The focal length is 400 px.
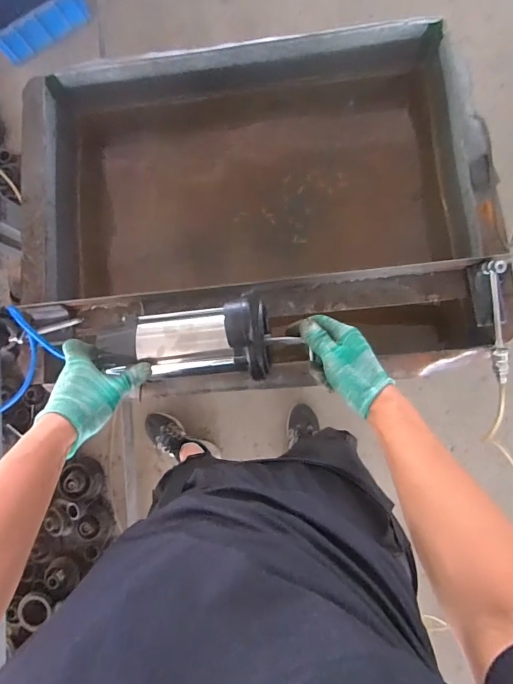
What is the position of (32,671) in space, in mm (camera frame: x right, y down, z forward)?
(-123, 181, 229)

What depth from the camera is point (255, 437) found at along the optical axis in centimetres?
139.3

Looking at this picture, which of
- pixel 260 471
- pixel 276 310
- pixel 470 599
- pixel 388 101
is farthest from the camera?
pixel 388 101

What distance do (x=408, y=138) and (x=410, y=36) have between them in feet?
0.61

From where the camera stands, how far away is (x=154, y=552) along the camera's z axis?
0.32 metres

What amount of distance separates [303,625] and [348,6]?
189.4 centimetres

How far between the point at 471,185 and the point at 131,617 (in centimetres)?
67.1

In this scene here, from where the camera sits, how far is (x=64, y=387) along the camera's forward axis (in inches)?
18.35

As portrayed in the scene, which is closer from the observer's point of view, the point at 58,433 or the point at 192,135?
the point at 58,433

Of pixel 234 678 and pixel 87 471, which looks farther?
pixel 87 471

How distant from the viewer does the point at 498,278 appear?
0.57m

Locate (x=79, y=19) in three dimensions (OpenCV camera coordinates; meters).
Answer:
(-0.676, -1.232, 1.496)

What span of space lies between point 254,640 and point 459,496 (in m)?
0.24

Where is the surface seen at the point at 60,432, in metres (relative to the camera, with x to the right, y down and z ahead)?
(-0.208, 0.096, 0.432)

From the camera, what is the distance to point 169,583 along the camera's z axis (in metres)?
0.28

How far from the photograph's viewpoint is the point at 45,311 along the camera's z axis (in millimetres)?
621

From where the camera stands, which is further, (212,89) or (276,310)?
(212,89)

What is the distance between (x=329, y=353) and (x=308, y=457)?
0.19 m

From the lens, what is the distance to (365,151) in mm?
806

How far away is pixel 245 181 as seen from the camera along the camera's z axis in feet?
2.75

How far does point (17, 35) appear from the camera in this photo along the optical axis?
4.741 ft

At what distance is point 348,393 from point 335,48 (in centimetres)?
61.1

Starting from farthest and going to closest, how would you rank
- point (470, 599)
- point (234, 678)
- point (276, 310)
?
1. point (276, 310)
2. point (470, 599)
3. point (234, 678)
